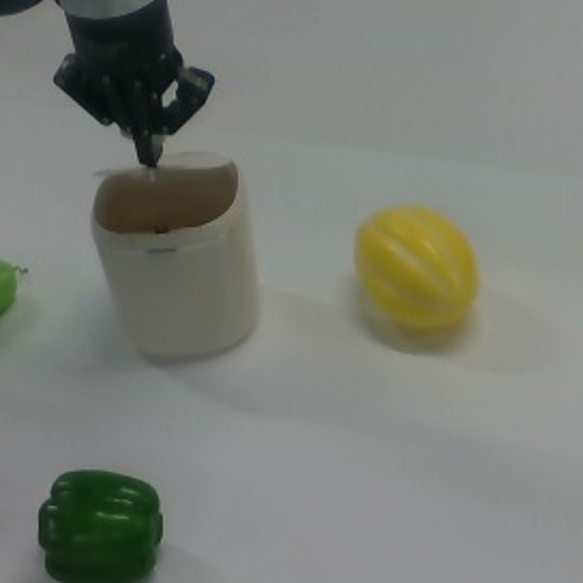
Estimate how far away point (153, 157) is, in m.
1.049
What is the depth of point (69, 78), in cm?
100.6
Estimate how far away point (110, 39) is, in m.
0.923
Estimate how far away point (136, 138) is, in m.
1.036
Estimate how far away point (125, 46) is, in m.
0.928
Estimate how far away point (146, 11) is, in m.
0.918
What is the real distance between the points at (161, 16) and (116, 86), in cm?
7.9
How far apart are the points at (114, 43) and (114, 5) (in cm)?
4.0
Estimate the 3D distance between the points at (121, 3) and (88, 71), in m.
0.112
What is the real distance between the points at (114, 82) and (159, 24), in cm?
7.1
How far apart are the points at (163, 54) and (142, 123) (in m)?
0.080
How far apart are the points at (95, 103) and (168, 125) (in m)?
0.060
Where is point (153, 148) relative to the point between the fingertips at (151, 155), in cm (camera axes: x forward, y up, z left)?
-1.8, 0.5, -0.3
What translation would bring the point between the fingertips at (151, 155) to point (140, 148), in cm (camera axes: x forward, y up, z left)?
-2.0, 0.4, 0.7
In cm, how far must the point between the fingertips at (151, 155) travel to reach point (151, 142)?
2.6
